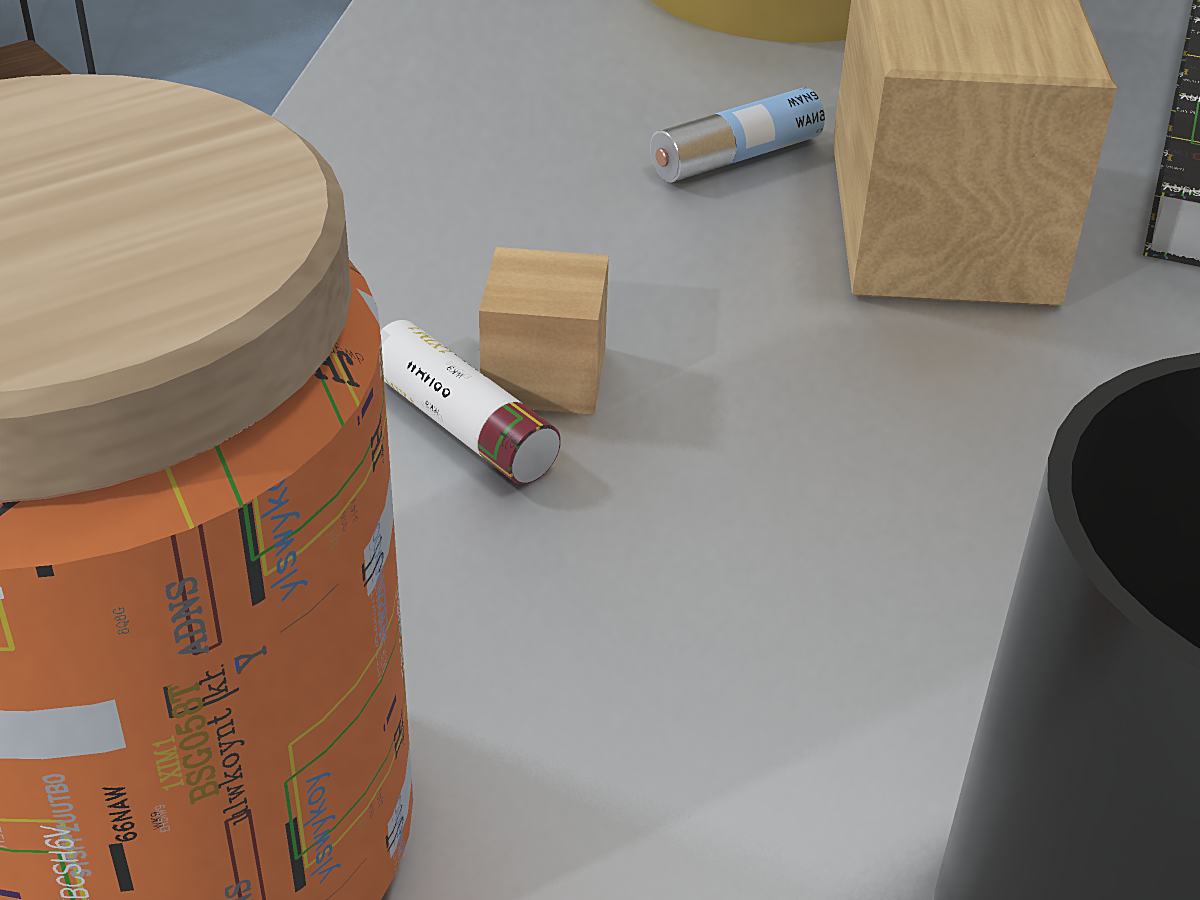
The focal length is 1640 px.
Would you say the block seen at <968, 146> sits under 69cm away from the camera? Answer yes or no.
Yes
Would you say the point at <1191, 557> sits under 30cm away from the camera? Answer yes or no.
Yes
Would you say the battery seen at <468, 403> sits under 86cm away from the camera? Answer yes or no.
Yes
